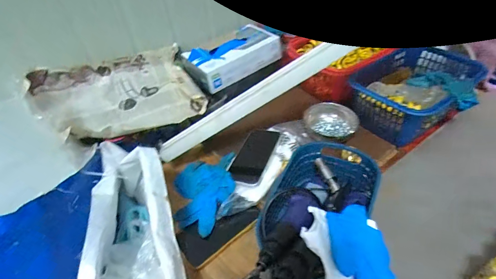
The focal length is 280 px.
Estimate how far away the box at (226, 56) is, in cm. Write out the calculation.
Endpoints: (190, 75), (280, 37)
Actual size ~ 24.8 cm
Size in pixels = sqrt((280 - 190)**2 + (75 - 37)**2) = 98 px
Depth = focal length * actual size / size in pixels = 280 * 24.8 / 98 = 70.9 cm
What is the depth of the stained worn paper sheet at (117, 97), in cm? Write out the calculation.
Endpoints: (31, 112), (195, 83)
Actual size ~ 35.2 cm
Size in pixels = sqrt((195 - 31)**2 + (112 - 83)**2) = 167 px
Depth = focal length * actual size / size in pixels = 280 * 35.2 / 167 = 59.0 cm
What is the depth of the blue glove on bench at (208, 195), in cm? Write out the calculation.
Endpoints: (202, 161), (202, 237)
Actual size ~ 14.6 cm
Size in pixels = 237 - 161 = 76 px
Depth = focal length * actual size / size in pixels = 280 * 14.6 / 76 = 53.8 cm
